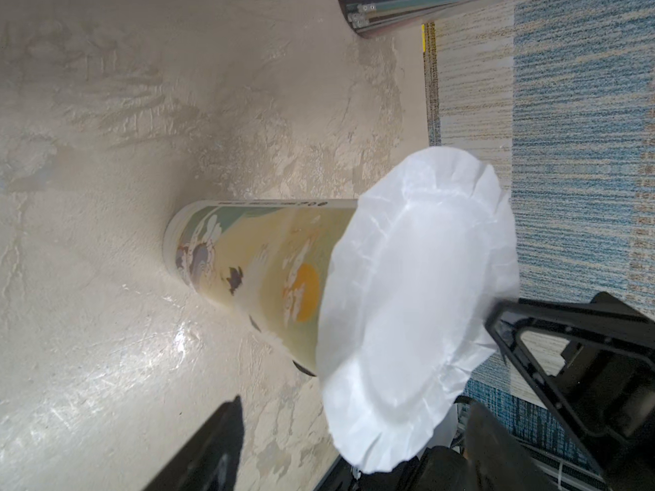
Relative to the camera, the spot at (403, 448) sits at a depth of 12.7 cm.
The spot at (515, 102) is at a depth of 44.1 cm.
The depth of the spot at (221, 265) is 17.0 cm.
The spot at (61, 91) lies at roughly 18.1 cm from the camera.
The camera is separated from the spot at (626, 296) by 42.3 cm.
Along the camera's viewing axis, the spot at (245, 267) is 15.3 cm out.
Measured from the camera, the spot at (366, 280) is 11.1 cm away.
